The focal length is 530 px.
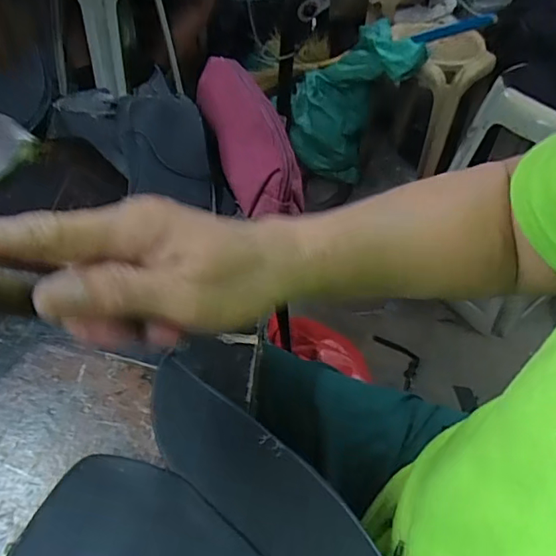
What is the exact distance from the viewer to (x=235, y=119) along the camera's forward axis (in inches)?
20.90

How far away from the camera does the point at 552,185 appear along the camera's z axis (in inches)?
11.31

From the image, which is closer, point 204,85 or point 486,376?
point 204,85

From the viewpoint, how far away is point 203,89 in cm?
57.8

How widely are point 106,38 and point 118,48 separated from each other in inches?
2.09

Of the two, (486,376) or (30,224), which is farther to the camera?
(486,376)

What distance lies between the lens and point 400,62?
1.294 m

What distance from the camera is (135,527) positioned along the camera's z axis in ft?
0.944

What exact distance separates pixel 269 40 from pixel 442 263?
1.705 m

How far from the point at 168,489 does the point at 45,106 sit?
47.7cm

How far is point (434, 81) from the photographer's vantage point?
139.5 centimetres

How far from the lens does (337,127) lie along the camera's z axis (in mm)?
1548

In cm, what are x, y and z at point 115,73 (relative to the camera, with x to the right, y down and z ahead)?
(-54.7, -68.8, 179.3)

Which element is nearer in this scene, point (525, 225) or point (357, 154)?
point (525, 225)

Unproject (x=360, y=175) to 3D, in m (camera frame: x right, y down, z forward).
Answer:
(0.257, -0.320, 1.657)

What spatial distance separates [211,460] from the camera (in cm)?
31.7

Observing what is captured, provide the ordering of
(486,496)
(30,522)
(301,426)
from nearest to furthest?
(486,496) < (30,522) < (301,426)

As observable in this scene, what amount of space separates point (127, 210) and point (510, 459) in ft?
0.645

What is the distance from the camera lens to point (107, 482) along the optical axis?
11.95 inches

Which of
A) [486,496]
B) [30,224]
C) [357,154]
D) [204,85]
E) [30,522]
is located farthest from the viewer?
[357,154]

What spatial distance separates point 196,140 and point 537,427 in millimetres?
398

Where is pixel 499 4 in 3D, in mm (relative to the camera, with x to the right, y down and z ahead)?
(662, -816, 1584)

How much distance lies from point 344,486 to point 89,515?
0.206 metres
